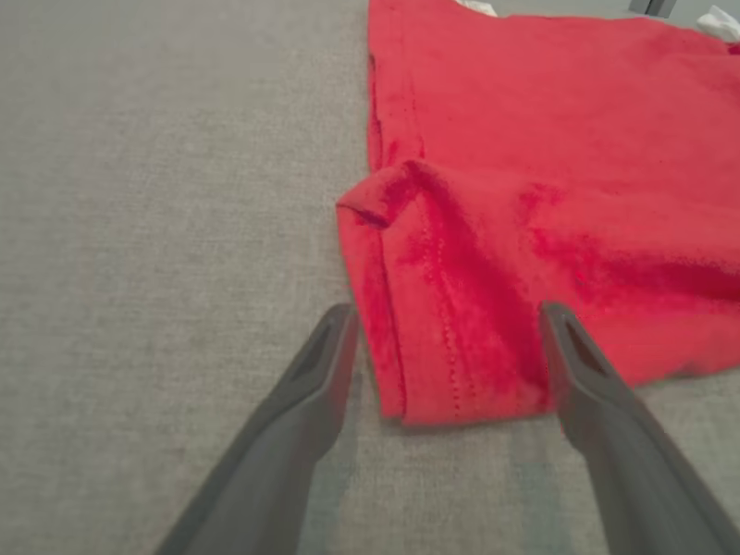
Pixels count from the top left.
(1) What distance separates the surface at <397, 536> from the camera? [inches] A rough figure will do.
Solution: 4
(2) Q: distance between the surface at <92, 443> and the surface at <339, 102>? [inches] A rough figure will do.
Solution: 6
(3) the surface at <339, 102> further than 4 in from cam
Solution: Yes
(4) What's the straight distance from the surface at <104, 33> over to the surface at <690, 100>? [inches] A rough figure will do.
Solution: 12
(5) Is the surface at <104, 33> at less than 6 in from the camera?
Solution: No
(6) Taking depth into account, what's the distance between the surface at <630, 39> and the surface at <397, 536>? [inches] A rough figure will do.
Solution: 11
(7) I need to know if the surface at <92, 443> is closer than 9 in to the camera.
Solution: Yes
